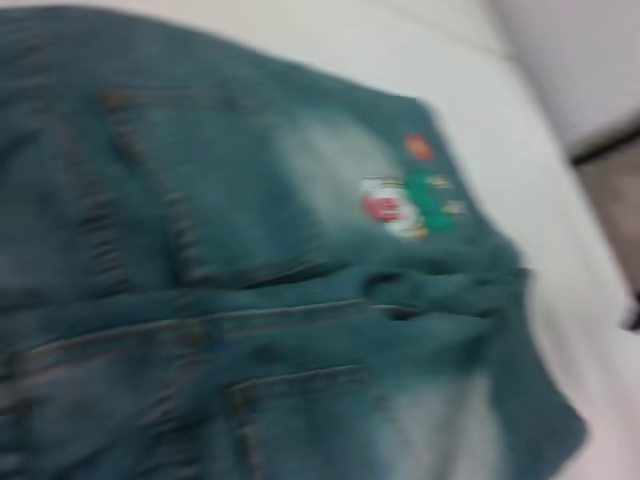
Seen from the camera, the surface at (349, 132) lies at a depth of 453 millimeters.
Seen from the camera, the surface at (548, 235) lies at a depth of 739 millimeters.
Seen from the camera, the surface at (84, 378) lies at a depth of 227 millimeters.
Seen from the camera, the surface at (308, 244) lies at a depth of 360 millimeters.
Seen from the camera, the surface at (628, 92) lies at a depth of 891 millimeters.
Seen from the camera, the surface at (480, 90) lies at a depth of 800 millimeters.
